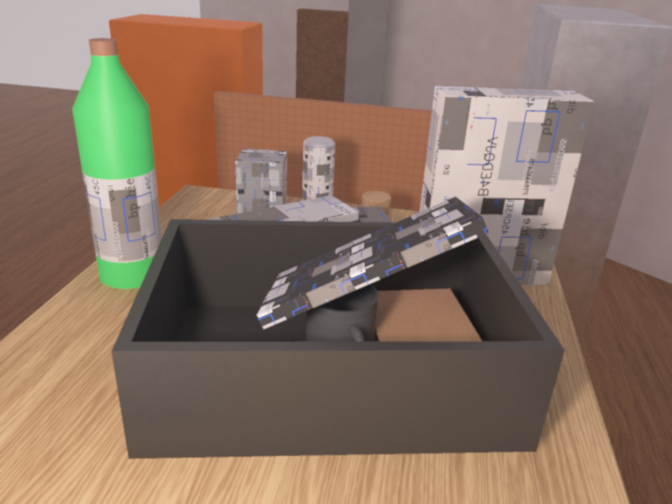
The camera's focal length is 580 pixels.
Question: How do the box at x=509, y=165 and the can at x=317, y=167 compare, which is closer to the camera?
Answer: the box

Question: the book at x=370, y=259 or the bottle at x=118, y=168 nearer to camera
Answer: the book

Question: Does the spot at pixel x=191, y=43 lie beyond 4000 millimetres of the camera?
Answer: no

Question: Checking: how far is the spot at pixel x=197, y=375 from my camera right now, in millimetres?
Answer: approximately 489 millimetres

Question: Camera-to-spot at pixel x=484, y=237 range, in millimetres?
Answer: approximately 698 millimetres

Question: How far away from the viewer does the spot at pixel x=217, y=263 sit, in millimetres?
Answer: approximately 720 millimetres

